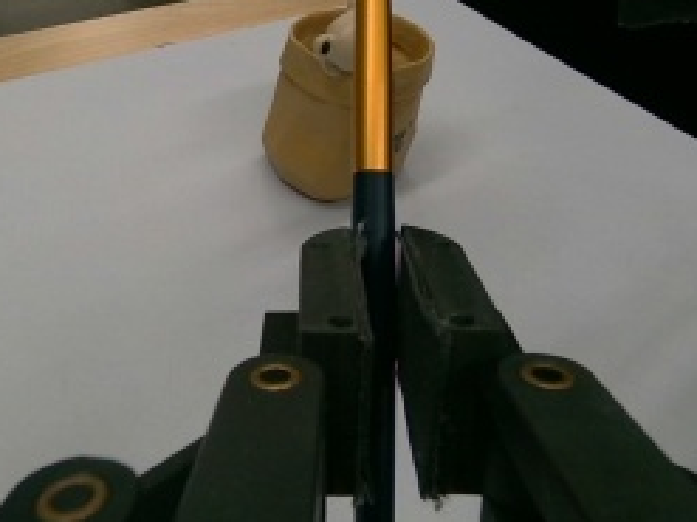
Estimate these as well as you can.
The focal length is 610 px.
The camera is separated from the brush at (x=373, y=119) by 9.2 cm.
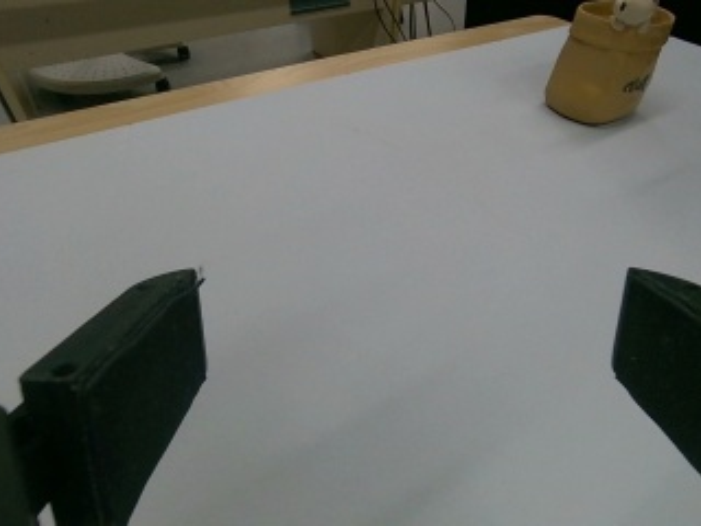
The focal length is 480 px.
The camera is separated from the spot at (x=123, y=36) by 128.5 cm.
